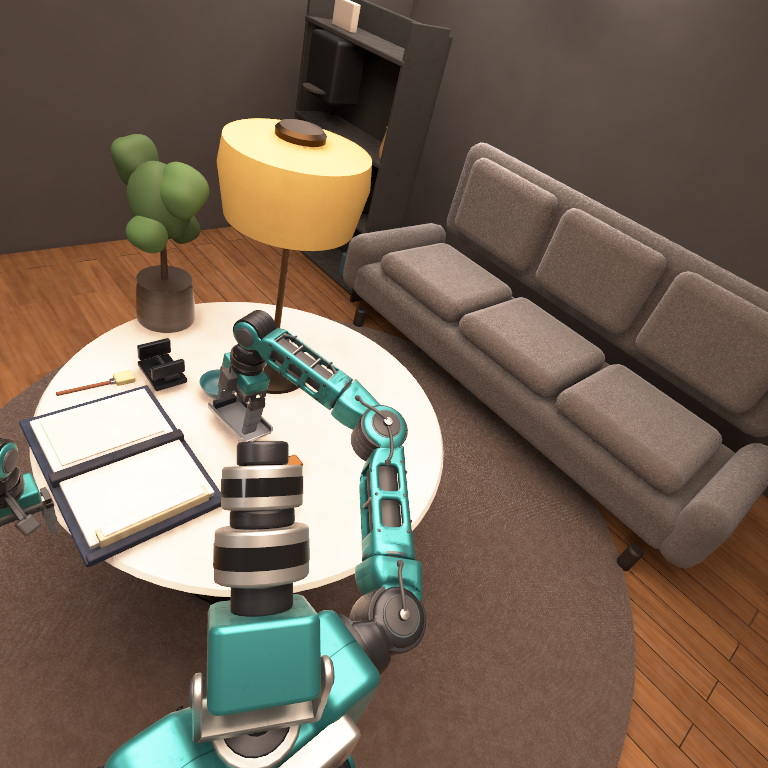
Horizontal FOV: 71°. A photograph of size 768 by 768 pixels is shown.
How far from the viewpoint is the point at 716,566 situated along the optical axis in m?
2.627

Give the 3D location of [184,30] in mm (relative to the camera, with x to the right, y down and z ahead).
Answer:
(-1155, -2047, 3091)

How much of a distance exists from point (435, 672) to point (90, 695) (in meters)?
1.127

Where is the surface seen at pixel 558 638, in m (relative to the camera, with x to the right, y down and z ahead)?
(0.698, 1.018, 2.135)

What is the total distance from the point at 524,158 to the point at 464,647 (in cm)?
306.9

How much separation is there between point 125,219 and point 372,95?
1805 millimetres

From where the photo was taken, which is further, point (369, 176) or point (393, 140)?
point (393, 140)

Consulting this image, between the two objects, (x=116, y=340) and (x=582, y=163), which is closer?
(x=116, y=340)

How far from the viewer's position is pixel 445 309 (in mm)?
2856

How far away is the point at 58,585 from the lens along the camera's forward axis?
6.090 feet

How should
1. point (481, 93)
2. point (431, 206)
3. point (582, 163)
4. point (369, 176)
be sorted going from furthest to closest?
point (431, 206) → point (481, 93) → point (582, 163) → point (369, 176)

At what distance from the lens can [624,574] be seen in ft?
8.077

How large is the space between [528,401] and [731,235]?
1493mm

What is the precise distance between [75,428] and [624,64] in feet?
10.861

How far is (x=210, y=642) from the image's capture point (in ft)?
1.677

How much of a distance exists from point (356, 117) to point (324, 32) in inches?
20.99

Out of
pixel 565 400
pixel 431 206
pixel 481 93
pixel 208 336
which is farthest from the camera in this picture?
pixel 431 206

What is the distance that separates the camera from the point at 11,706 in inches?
61.96

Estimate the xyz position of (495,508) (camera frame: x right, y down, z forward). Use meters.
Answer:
(0.537, 0.599, 2.571)

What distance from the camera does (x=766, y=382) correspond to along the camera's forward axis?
2323 millimetres

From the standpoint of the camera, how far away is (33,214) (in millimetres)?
3174

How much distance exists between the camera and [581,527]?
260.4cm

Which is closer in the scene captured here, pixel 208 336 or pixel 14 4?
pixel 208 336
